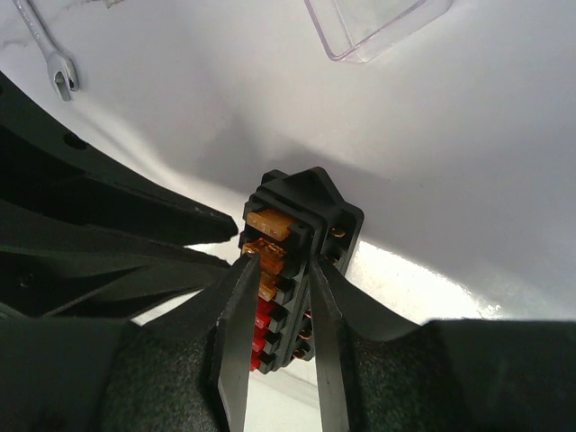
Distance from the fingertips to the chrome wrench at (63, 76): 24.6 centimeters.
